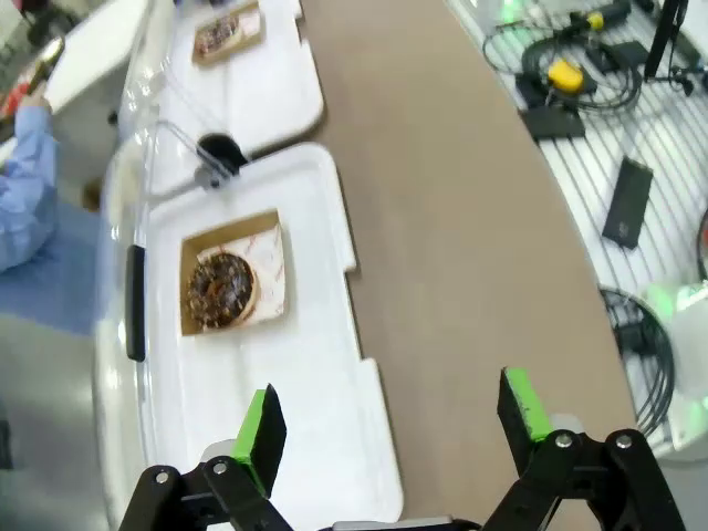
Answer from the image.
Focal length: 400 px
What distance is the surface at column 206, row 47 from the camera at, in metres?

I'd say 0.629 m.

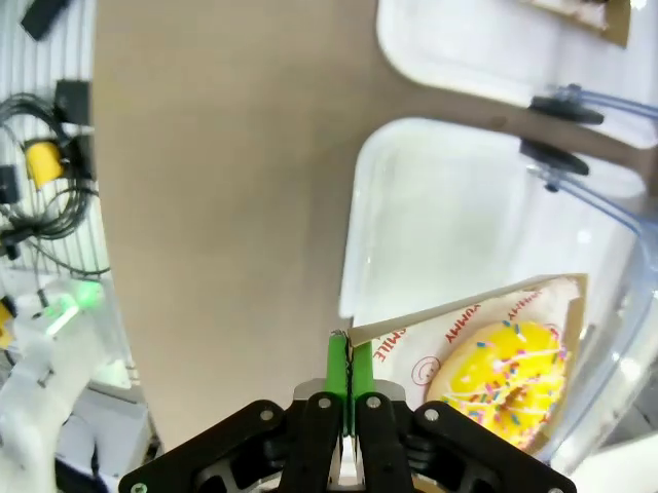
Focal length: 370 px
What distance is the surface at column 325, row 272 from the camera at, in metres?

I'd say 0.343 m.

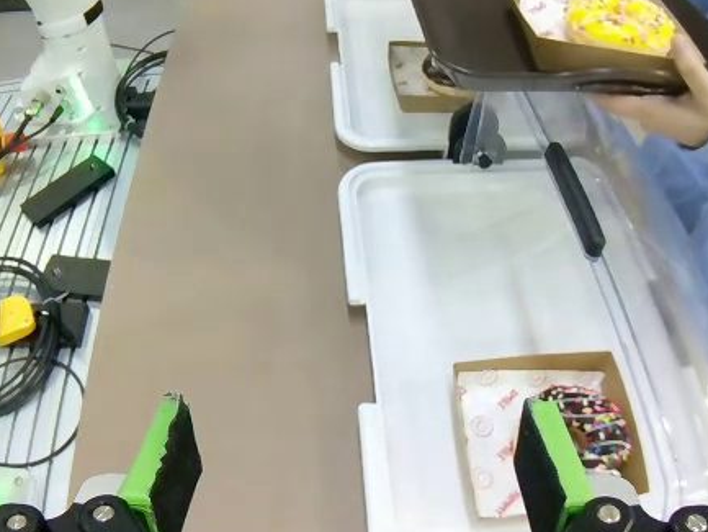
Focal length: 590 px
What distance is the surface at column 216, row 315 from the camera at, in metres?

I'd say 0.535 m.

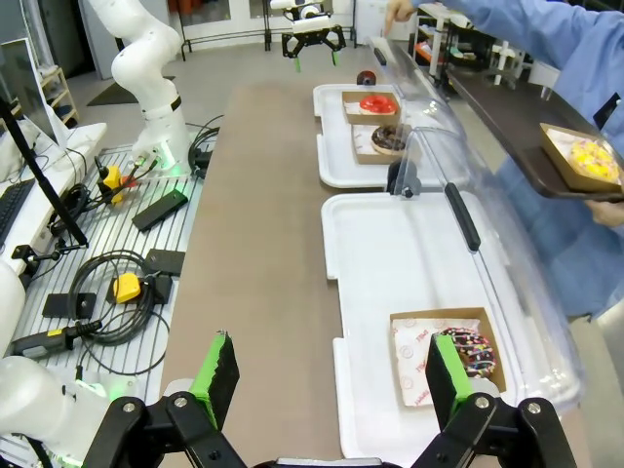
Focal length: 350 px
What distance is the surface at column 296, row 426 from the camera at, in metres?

I'd say 0.394 m.

